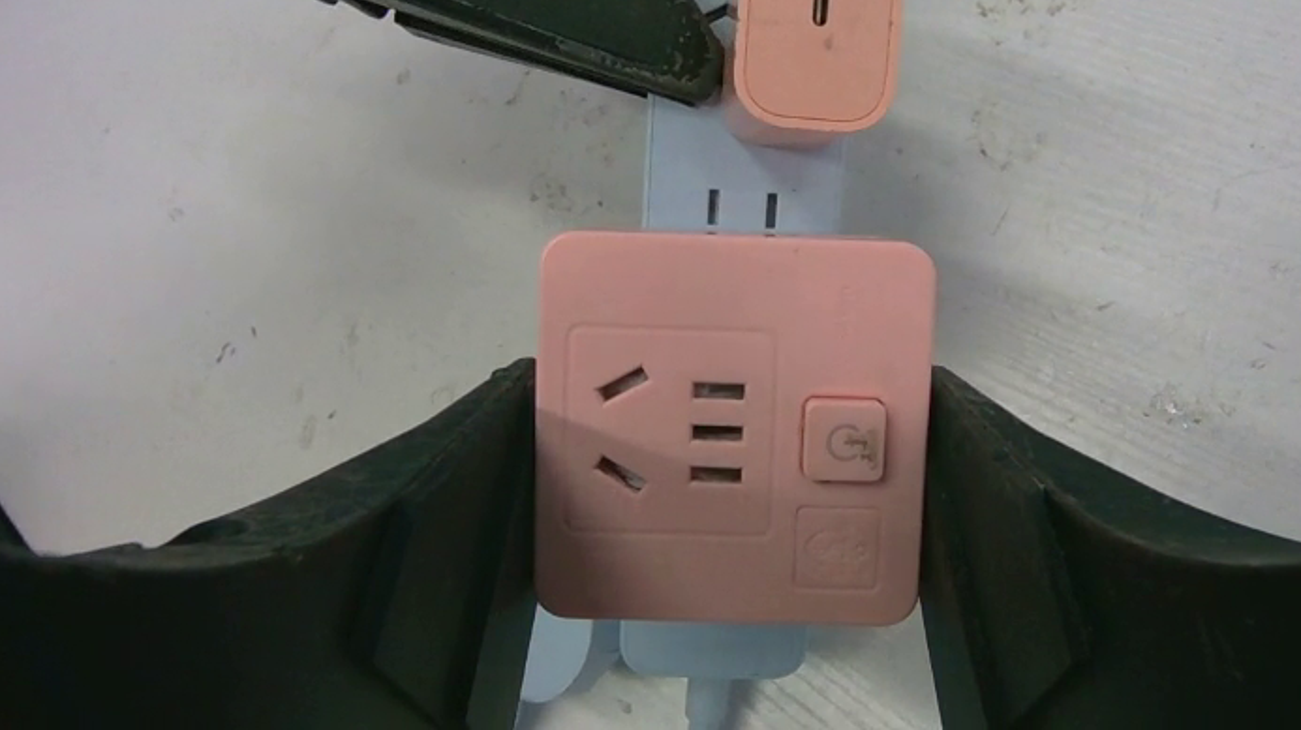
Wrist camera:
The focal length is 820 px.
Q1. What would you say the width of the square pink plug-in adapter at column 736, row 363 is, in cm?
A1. Roughly 5.6 cm

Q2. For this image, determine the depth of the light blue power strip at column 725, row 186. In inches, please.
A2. Roughly 7.0 in

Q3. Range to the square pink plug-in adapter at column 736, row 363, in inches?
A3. Roughly 4.7 in

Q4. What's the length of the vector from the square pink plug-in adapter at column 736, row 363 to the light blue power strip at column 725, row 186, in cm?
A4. Roughly 6.8 cm

